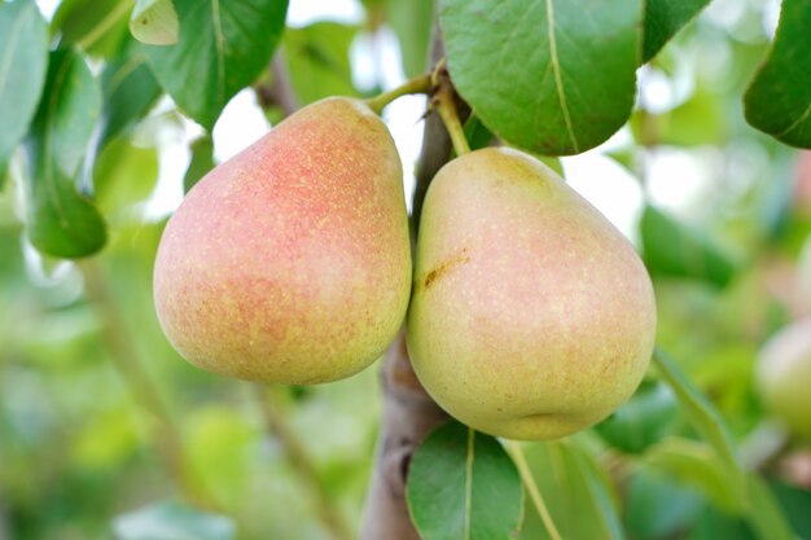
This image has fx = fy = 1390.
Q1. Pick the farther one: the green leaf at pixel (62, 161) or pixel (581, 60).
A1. the green leaf at pixel (62, 161)

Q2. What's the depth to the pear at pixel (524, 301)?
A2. 376 mm

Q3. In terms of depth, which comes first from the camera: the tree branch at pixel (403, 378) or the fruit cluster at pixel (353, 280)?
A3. the fruit cluster

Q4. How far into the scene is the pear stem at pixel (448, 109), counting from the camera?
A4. 421 mm

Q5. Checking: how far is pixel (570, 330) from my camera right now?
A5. 374 mm

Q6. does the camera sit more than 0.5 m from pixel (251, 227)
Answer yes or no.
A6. no

